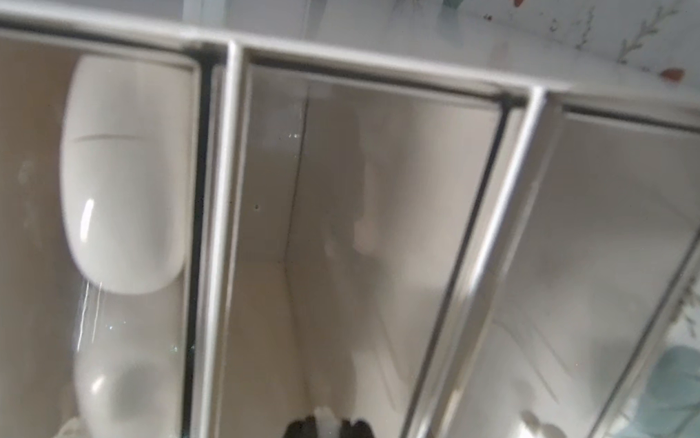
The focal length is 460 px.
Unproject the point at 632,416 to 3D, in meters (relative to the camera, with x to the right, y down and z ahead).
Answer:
(0.066, 0.042, 0.114)

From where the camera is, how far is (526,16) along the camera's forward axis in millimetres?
153

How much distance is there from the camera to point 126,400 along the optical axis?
0.312 ft

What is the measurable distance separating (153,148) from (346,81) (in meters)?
0.03

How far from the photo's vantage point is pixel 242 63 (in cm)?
5.9

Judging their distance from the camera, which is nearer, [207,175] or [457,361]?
[207,175]

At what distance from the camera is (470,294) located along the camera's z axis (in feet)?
0.28

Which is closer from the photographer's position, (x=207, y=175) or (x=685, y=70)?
(x=207, y=175)

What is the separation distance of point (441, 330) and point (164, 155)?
0.191ft

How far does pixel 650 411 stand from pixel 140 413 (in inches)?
4.38

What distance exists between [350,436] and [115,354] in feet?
0.16

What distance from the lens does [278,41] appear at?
6.0cm

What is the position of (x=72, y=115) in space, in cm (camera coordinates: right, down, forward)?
(-4.2, -1.5, 6.7)

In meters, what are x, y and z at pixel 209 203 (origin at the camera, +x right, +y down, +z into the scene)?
(-0.021, -0.002, 0.069)

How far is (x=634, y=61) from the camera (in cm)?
11.4

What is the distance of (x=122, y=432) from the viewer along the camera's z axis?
9.8 cm

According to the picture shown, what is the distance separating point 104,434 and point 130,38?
0.255 feet

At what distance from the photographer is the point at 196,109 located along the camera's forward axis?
0.06 meters

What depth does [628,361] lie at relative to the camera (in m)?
0.11
